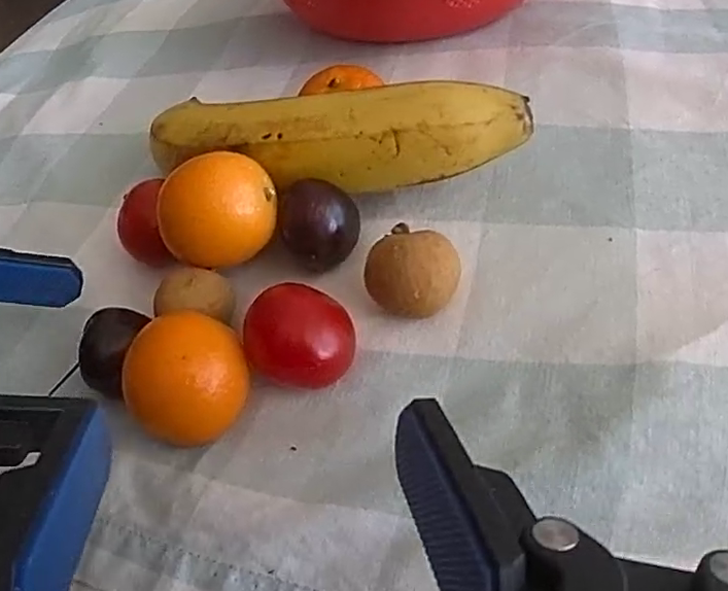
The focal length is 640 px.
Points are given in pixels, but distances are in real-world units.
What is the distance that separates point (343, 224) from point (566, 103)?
111 mm

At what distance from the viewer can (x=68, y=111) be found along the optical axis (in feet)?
1.066

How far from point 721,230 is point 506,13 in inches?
6.37

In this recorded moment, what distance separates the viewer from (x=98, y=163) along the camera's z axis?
28.4 cm

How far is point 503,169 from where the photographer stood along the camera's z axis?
8.73 inches

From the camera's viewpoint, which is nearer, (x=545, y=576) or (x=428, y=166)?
(x=545, y=576)

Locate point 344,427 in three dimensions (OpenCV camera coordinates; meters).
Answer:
(-0.005, 0.036, 0.169)

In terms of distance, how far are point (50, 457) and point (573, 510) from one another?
114mm

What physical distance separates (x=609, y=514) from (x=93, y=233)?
222mm

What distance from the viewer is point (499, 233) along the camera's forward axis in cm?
20.3

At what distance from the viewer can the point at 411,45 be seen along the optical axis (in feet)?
0.934

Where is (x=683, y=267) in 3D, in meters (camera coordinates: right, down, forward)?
(0.099, -0.007, 0.178)

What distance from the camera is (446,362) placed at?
177 mm

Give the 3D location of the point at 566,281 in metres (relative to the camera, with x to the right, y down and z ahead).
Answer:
(0.062, -0.003, 0.185)

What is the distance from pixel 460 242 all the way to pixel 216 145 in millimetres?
90

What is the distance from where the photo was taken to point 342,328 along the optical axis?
0.550ft

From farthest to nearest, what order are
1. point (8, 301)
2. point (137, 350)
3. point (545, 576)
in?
point (8, 301) > point (137, 350) > point (545, 576)

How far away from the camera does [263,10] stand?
0.351 meters

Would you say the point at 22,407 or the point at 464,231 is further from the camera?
the point at 464,231

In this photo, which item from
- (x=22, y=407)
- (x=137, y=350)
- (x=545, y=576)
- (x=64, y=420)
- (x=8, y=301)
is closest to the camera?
(x=545, y=576)

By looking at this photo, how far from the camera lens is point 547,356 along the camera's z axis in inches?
6.71

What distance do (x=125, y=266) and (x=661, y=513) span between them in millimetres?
201

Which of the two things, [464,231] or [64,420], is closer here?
[64,420]
